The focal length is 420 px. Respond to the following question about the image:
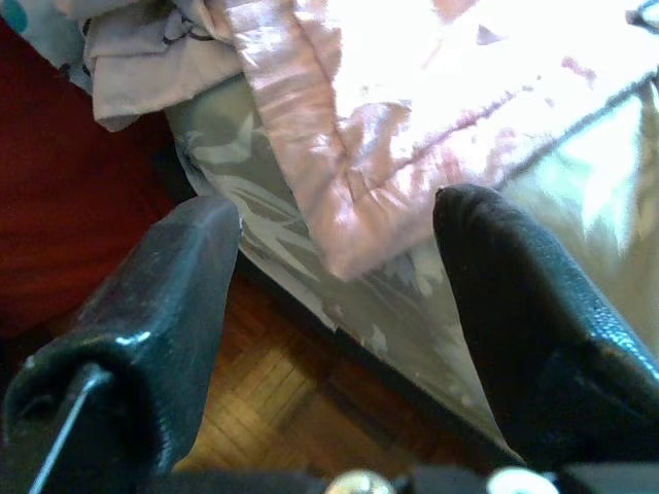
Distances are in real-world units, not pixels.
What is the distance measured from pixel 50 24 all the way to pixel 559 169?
0.426 m

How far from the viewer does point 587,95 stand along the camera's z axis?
0.261 m

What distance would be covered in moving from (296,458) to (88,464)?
0.569m

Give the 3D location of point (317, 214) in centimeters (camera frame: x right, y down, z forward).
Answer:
(-0.6, -2.0, 28.7)

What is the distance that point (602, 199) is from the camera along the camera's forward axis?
0.242 meters

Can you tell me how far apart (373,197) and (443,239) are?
0.565 ft

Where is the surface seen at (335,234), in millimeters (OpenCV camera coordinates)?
(6, -6, 278)

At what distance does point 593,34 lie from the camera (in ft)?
0.935

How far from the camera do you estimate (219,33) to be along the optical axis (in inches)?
12.21

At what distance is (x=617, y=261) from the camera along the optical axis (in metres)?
0.232

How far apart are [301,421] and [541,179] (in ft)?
1.551

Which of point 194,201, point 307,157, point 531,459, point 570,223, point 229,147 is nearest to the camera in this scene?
point 531,459

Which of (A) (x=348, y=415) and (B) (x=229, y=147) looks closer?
(B) (x=229, y=147)

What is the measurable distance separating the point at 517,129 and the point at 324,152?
12.6 centimetres

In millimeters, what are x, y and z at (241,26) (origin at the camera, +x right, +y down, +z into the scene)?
(-62, -159, 299)

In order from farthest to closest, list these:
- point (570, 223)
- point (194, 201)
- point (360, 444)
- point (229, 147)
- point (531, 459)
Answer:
point (360, 444) > point (229, 147) > point (570, 223) > point (194, 201) > point (531, 459)

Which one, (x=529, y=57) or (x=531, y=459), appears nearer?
(x=531, y=459)

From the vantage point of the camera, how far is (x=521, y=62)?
280 mm

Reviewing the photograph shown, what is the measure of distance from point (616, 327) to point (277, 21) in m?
0.306

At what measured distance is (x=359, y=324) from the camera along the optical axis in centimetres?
40.7

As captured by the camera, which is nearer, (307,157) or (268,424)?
(307,157)

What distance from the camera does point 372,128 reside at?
0.274 meters

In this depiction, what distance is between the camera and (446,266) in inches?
3.92
